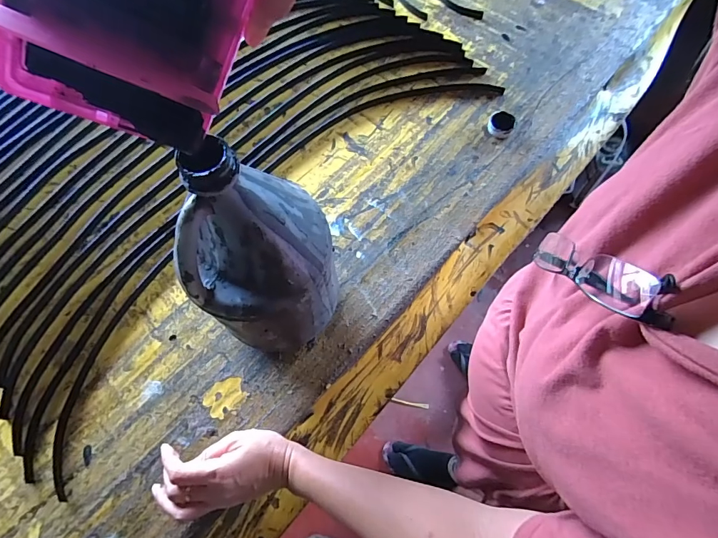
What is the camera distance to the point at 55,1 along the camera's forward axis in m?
0.162

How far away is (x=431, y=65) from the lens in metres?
0.692

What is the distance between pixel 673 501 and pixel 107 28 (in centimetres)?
32.7

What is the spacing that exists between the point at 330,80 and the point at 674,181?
57.9 centimetres

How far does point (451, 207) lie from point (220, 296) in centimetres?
36.5

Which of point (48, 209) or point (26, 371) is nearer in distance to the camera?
point (26, 371)

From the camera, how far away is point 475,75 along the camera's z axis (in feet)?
2.243

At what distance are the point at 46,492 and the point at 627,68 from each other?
1055 millimetres

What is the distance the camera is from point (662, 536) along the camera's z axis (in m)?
0.175

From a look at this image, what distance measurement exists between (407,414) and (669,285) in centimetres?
113.2

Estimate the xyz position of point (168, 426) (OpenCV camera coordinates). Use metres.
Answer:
(-0.221, 0.182, 0.462)

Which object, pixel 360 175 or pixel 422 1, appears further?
pixel 422 1

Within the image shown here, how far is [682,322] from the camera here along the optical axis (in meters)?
0.208

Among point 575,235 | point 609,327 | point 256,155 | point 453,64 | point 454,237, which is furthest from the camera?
point 453,64

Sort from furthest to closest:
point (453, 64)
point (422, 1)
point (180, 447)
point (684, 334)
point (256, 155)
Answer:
point (422, 1) → point (453, 64) → point (256, 155) → point (180, 447) → point (684, 334)

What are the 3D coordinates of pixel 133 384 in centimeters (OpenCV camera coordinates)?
(-27.2, 13.9, 48.2)

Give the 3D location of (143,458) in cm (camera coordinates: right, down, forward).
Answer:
(-24.1, 21.3, 44.8)

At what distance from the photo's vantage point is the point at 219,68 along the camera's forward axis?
0.198 meters

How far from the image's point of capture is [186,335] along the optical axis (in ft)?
1.658

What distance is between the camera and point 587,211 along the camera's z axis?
1.005 feet

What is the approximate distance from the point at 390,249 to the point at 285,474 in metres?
0.304

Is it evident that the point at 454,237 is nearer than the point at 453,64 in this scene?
Yes

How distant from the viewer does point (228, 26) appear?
0.188m
